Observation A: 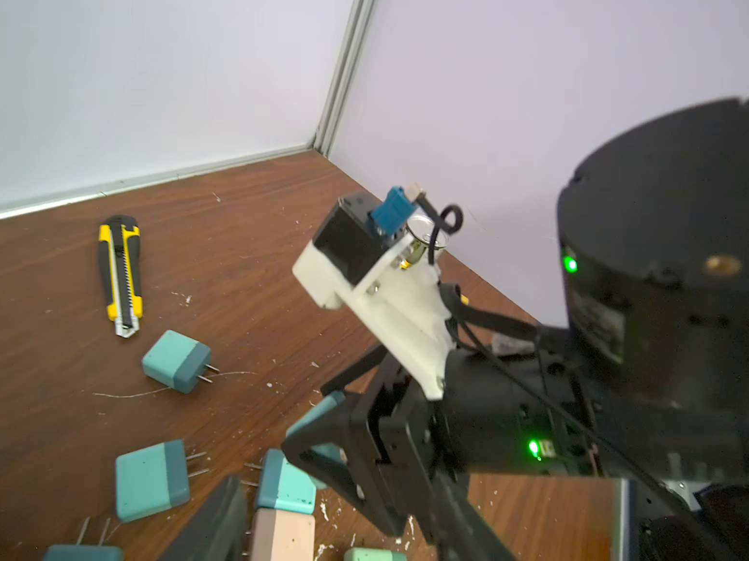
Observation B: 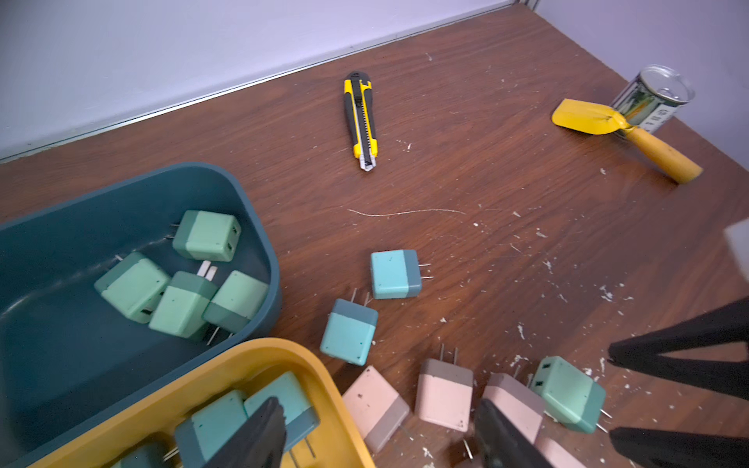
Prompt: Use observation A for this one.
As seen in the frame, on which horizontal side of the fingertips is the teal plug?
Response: Left

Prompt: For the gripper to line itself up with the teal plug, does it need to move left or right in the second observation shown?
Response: Left

